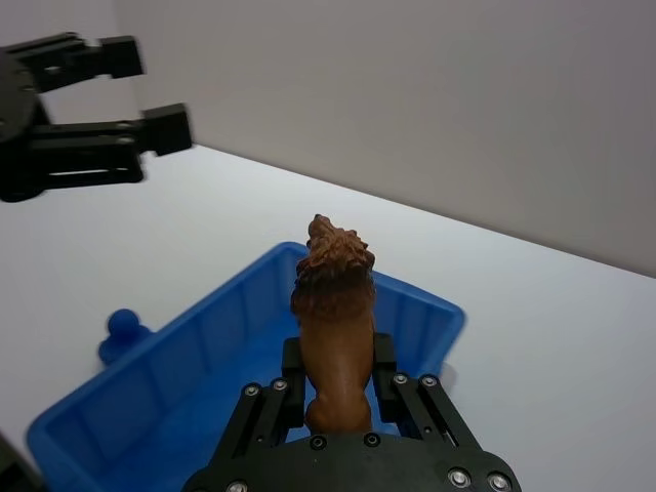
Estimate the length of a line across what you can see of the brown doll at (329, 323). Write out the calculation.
True size ~ 2.9 cm
Endpoints: (299, 323), (373, 323)
Apparent size = 373 - 299 = 74 px
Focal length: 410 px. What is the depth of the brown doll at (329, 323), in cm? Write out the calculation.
Depth = focal length * true size / apparent size = 410 * 2.9 / 74 = 16.1 cm
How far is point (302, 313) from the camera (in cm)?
15.7
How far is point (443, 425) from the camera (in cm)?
12.9
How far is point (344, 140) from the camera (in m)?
0.605
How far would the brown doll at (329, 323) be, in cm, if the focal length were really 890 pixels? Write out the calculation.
Depth = focal length * true size / apparent size = 890 * 2.9 / 74 = 34.9 cm
